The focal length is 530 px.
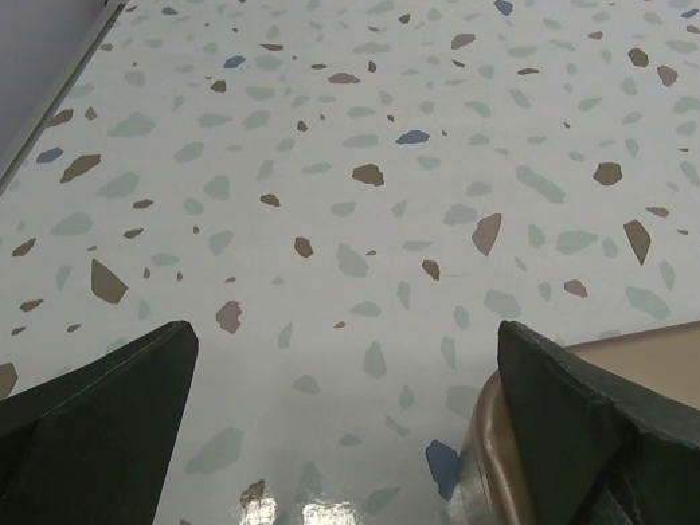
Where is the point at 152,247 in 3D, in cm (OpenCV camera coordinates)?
(-10.2, -0.8, 27.6)

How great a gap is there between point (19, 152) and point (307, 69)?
0.643 ft

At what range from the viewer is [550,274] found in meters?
0.245

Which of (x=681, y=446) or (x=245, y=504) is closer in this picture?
(x=681, y=446)

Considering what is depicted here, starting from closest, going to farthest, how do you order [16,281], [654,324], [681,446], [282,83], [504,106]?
[681,446] → [654,324] → [16,281] → [504,106] → [282,83]

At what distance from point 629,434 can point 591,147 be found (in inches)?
9.88

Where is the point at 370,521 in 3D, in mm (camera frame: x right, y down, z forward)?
(8, 95, 194)

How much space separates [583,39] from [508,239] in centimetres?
18.5

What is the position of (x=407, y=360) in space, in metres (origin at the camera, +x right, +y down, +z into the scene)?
(0.025, 0.042, 0.228)

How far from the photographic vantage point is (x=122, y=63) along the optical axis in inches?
14.62

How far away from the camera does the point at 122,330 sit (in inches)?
9.80

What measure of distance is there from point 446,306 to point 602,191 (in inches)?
4.38

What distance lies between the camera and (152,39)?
1.265ft

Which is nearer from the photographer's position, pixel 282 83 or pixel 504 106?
pixel 504 106

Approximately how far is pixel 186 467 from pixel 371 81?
0.818 ft

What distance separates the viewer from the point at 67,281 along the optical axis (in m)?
0.268

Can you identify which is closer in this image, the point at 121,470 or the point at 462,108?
the point at 121,470

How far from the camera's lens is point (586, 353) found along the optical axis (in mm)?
153

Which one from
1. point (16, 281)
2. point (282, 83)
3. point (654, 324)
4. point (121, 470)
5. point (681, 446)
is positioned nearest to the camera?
point (681, 446)

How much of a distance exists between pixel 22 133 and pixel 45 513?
0.357 metres

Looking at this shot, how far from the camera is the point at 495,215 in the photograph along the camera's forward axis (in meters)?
0.268

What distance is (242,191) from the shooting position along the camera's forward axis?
293mm

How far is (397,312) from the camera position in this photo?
0.241m
